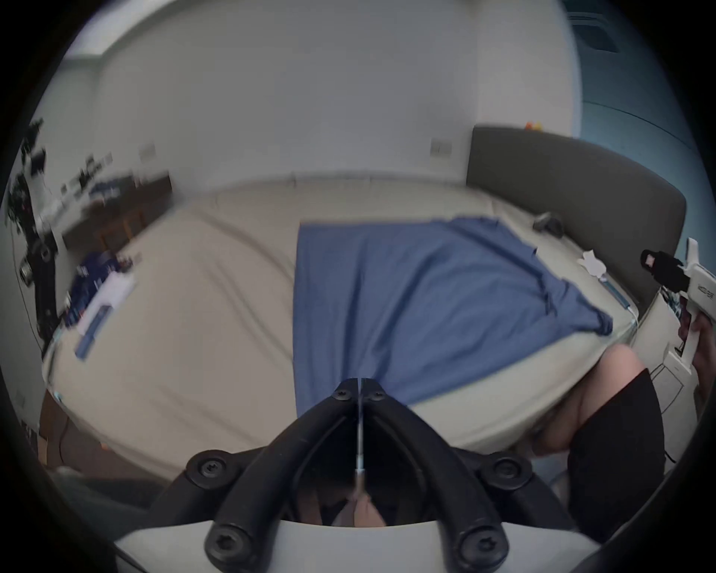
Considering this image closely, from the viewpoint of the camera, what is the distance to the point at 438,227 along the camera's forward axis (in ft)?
1.872

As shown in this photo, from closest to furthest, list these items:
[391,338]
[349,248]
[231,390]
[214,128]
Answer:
1. [231,390]
2. [391,338]
3. [349,248]
4. [214,128]

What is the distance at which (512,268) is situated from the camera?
0.423m

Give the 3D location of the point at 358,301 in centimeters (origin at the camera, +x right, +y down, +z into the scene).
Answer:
(0.0, 2.2, 32.8)

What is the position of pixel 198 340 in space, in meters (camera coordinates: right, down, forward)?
(-0.235, 0.077, 0.250)

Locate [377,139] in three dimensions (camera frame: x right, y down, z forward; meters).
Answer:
(0.124, -0.978, 1.178)

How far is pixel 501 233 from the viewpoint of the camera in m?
0.549

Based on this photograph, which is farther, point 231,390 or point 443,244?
point 443,244

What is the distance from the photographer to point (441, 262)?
421mm

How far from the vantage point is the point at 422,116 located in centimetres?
109.5

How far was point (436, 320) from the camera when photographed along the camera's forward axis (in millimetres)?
300

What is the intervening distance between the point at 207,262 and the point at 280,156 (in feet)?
3.569

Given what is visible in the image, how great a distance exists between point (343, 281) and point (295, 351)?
0.508 ft

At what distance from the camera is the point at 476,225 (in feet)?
1.894

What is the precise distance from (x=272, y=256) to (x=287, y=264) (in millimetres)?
55

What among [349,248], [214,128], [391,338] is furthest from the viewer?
[214,128]

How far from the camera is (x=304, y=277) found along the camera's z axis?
37.2cm

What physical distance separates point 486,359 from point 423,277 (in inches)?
7.39

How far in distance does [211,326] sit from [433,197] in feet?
3.198

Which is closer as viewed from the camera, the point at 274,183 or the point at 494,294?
the point at 494,294

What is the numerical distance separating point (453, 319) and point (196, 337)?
39.1cm

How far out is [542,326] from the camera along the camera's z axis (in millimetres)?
281
